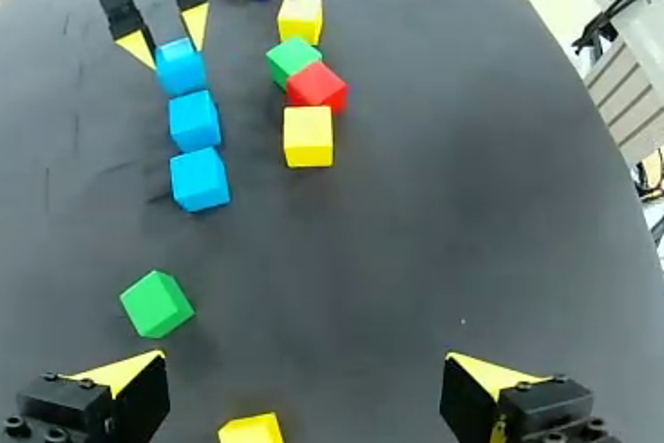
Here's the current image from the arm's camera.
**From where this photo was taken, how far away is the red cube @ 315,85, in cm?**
Its depth is about 24.7 cm.

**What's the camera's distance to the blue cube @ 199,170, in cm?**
Its depth is about 23.5 cm.

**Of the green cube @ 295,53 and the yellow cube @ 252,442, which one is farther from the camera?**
The green cube, by depth.

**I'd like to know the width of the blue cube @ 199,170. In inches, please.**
Around 1.4 in, I'd say.

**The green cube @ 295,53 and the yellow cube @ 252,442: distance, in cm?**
I'd say 25.5 cm.

